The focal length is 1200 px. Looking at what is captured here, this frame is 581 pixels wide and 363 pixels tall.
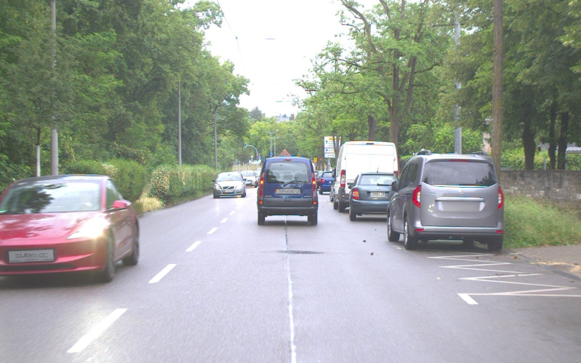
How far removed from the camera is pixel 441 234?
22.0 metres

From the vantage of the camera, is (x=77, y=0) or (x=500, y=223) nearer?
(x=500, y=223)

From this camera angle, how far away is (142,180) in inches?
1541

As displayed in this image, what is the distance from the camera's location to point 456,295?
14.5 m

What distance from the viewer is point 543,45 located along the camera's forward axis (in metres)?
34.7

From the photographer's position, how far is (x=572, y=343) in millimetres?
10640

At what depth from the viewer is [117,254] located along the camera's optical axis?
16122mm

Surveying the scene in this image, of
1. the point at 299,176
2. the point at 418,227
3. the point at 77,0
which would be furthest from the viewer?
the point at 77,0

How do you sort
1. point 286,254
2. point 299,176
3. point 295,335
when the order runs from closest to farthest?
point 295,335, point 286,254, point 299,176

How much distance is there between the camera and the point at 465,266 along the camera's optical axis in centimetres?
1857

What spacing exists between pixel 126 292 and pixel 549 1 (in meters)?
20.4

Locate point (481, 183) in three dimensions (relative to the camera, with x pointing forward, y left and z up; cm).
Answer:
(2177, -346, -3)

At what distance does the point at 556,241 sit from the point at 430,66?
34889 millimetres

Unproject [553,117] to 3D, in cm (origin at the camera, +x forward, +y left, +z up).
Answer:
(3943, -864, 210)

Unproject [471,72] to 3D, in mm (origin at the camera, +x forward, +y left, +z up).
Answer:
(46059, -6931, 4153)

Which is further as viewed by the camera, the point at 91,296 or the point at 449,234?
the point at 449,234

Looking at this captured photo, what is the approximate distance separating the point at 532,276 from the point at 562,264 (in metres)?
2.12

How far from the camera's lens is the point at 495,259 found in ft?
66.7

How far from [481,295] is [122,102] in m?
66.1

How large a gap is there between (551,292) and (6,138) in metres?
32.2

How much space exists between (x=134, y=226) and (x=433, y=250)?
6.82 m

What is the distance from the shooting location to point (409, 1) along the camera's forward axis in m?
59.7
